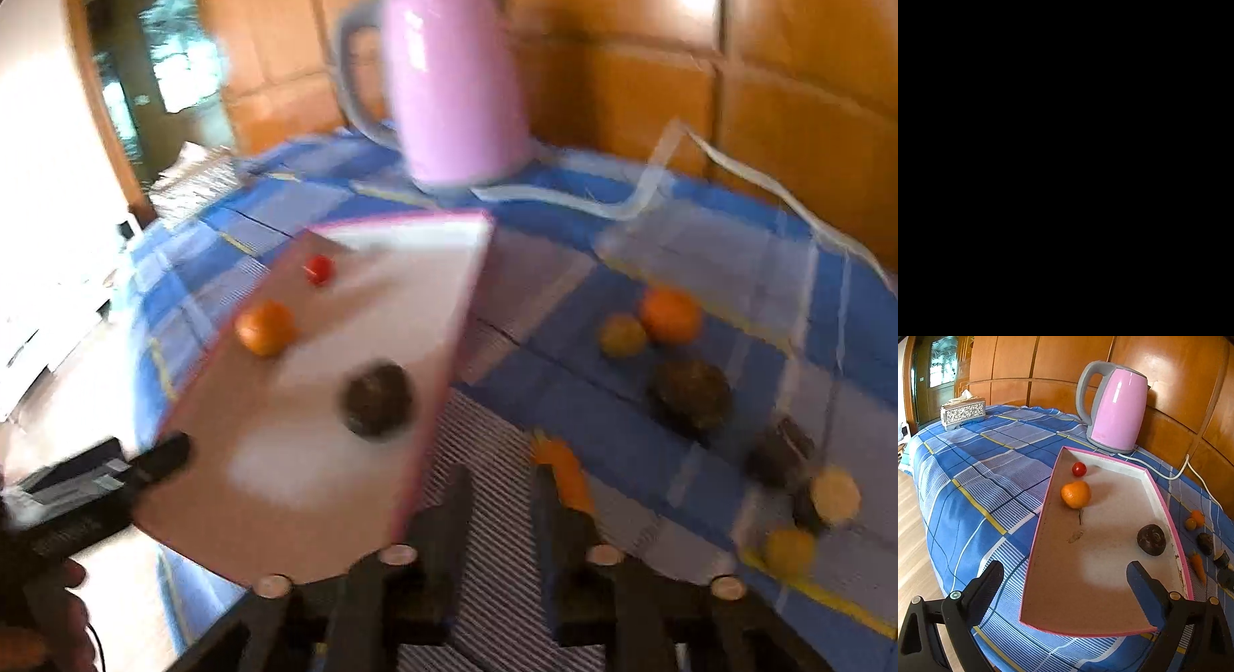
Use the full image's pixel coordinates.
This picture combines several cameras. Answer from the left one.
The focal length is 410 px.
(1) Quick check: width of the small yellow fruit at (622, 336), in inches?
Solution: 1.2 inches
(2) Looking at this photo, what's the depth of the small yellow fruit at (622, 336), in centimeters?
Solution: 23.7 centimeters
